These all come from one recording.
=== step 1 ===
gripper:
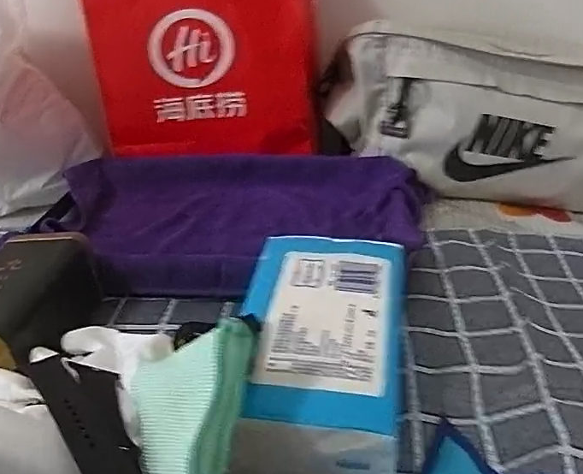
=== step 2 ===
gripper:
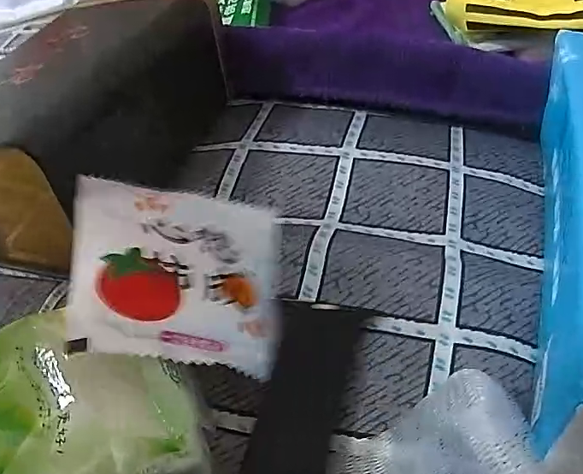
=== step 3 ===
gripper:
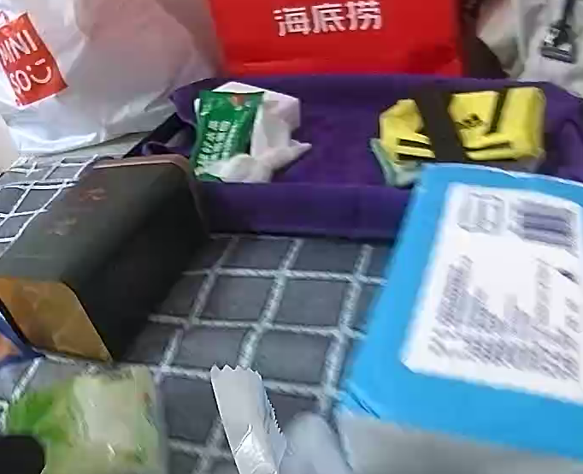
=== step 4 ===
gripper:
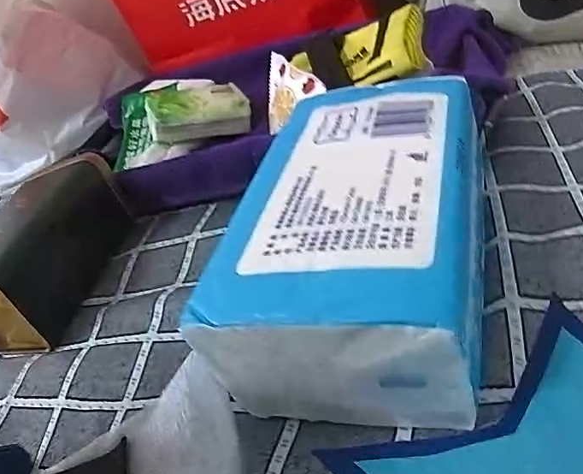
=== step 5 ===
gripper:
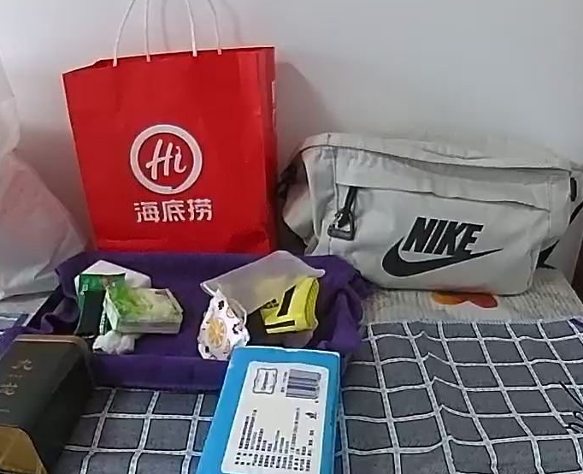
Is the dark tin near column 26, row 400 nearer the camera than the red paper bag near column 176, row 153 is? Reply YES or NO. YES
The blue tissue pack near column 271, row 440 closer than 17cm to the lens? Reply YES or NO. NO
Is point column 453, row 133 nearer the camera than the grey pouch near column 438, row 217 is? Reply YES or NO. NO
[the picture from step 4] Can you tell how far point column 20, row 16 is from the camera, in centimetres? 45cm
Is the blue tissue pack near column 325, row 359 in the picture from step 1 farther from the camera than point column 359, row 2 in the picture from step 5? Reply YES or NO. NO
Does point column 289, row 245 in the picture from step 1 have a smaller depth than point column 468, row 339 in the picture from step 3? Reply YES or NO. NO
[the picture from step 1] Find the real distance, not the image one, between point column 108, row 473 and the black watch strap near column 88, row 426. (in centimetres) 3cm
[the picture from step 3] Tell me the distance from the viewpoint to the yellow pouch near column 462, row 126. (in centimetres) 33cm
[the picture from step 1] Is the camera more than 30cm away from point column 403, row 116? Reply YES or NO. YES
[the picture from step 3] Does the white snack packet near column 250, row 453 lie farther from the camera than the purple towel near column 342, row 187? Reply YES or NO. NO
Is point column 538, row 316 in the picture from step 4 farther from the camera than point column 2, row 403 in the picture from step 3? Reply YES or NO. NO
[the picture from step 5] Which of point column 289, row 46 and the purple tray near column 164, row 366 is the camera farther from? Point column 289, row 46
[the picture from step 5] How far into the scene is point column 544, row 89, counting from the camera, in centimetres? 67cm
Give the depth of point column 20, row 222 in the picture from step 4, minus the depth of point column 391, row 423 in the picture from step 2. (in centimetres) 15cm
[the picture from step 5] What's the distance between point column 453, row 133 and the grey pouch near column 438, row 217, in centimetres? 17cm
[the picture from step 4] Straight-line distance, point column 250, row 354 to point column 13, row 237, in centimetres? 18cm
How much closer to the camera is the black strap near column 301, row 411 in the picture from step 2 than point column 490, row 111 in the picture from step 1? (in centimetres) 36cm
